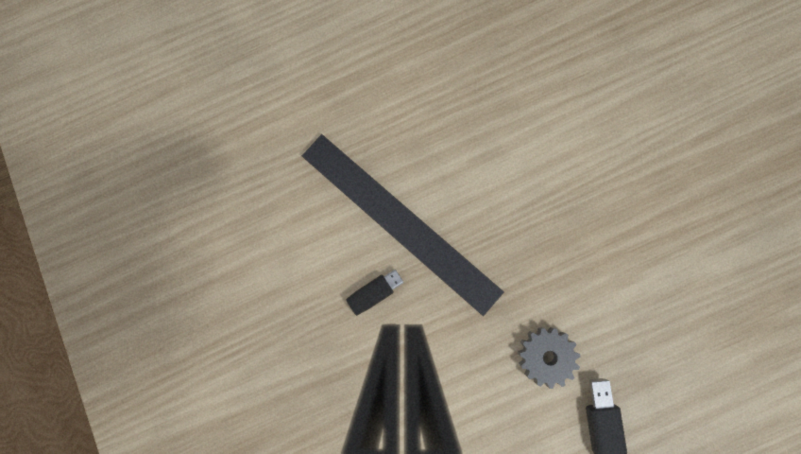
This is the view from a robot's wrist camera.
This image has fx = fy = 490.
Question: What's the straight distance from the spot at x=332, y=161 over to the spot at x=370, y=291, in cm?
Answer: 7.1 cm

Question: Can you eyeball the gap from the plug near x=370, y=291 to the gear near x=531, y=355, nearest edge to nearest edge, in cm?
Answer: 6.4 cm

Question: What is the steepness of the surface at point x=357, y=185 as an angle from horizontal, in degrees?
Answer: 0 degrees

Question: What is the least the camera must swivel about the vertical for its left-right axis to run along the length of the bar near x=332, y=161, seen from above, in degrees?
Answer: 42 degrees

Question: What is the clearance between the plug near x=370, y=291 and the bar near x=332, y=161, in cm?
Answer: 1.1 cm

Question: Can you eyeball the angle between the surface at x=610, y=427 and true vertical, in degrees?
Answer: 90 degrees

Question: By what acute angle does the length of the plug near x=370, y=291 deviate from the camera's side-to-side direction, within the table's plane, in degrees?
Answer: 33 degrees

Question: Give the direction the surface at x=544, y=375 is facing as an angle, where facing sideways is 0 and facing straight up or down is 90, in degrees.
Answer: 90 degrees

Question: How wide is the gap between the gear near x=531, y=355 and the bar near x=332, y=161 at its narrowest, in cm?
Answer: 2.1 cm

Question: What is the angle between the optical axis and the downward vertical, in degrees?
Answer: 9 degrees

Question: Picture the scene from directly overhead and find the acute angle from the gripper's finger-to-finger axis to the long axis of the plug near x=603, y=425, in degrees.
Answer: 84 degrees

